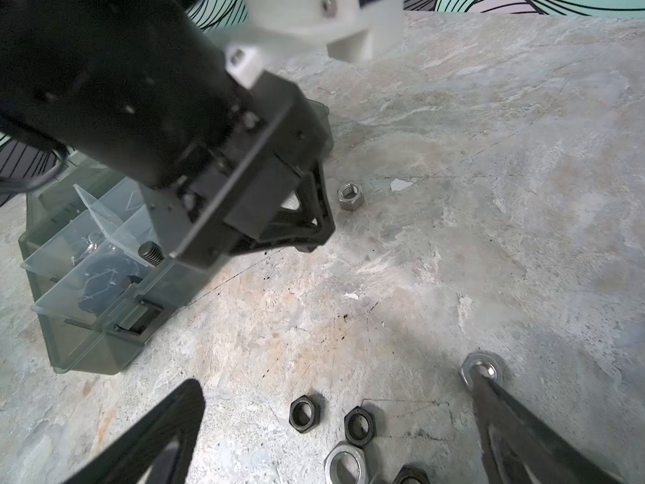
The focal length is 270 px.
Seen from the wrist camera, the large silver nut at (349,192) is offset from the fingertips by 2 cm right.
For the fingertips to be even with the large silver nut at (349,192), the arm must advance 19 cm.
To aim directly at the black nut at (360,436), the end effector must shift, in its own camera frame, down.
Projected onto the approach axis, the distance from the fingertips to the black nut at (360,436) comes to 3 cm.
